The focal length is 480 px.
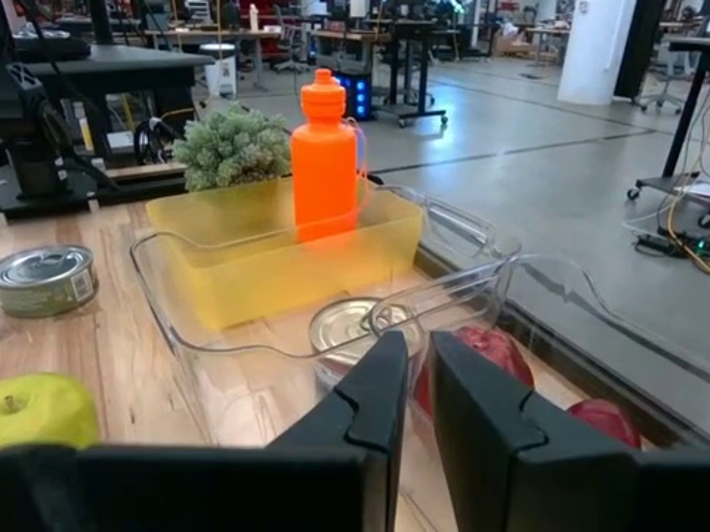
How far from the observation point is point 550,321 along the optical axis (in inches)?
16.11

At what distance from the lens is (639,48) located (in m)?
5.743

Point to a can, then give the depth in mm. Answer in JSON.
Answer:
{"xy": [349, 322], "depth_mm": 369}

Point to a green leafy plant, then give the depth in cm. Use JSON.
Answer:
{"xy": [235, 148], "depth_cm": 56.7}

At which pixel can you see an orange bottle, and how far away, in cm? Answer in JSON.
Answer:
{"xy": [324, 155], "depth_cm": 51.7}

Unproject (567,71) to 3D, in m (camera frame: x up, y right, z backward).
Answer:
(2.481, 2.711, -6.017)

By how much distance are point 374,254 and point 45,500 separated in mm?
454

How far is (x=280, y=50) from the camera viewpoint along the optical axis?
5.929 metres

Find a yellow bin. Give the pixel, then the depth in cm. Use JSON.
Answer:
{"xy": [269, 259], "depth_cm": 42.7}

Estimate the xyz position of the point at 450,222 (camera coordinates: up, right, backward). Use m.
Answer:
(0.040, 0.088, -0.440)

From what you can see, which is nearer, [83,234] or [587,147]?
[83,234]

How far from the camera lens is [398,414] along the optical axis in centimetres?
7.3

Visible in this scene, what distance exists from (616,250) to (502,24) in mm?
5045

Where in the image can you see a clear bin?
(490, 288)

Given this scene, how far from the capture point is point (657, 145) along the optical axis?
14.433 feet

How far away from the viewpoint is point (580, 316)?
15.97 inches

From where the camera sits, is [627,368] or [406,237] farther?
[406,237]

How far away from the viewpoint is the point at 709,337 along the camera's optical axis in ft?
6.064

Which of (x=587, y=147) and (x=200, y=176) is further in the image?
(x=587, y=147)

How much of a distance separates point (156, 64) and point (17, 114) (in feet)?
1.876

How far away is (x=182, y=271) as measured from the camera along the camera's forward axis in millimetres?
430

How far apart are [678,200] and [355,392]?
3.487 meters
